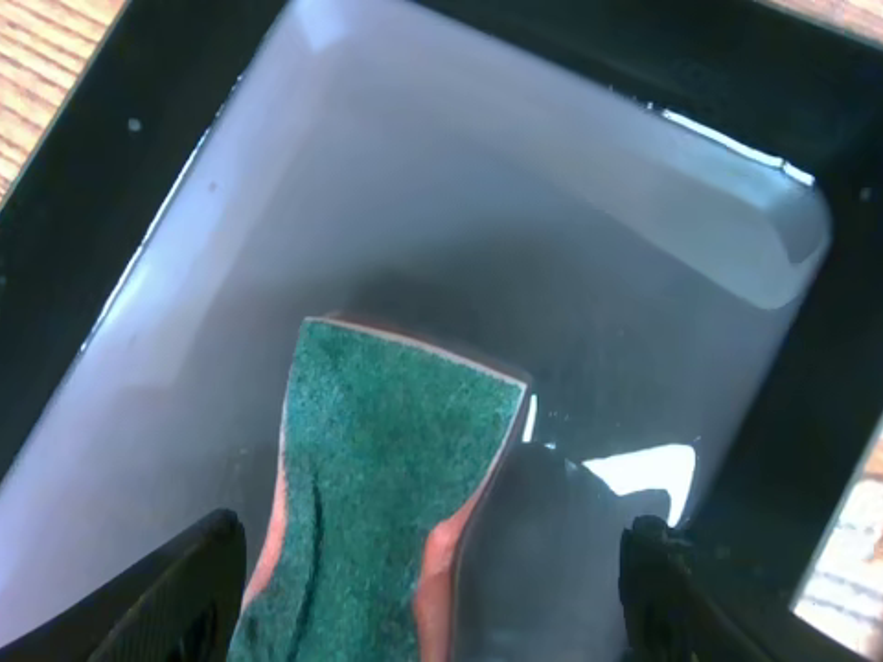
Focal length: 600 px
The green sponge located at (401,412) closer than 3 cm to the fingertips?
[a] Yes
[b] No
[b]
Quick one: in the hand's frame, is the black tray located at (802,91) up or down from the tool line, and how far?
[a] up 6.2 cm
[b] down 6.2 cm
[a]
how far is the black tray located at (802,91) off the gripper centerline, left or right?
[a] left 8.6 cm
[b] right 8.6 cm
[b]
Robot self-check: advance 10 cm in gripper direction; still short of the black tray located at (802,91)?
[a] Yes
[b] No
[b]
